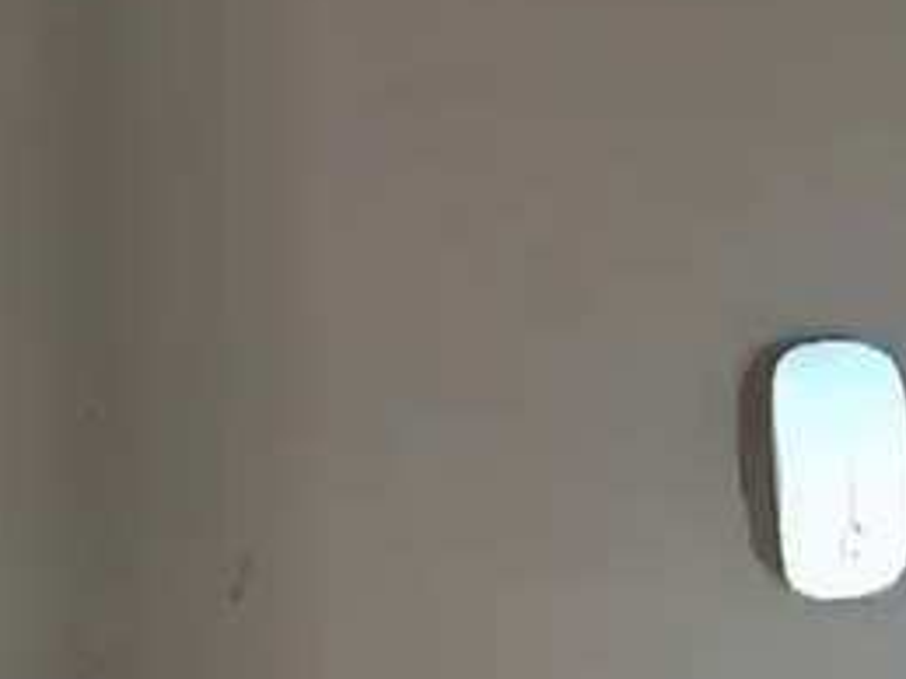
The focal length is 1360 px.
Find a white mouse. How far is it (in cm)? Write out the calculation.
Pixel: (844, 463)
Opposite edges: (843, 341), (843, 600)
Size in the image = 600 - 341 = 259 px
Real size ≈ 11.3 cm
Depth = focal length * real size / size in the image = 1360 * 11.3 / 259 = 59.3 cm
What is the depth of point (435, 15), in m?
0.600
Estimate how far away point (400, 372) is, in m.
0.602
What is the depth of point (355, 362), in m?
0.602
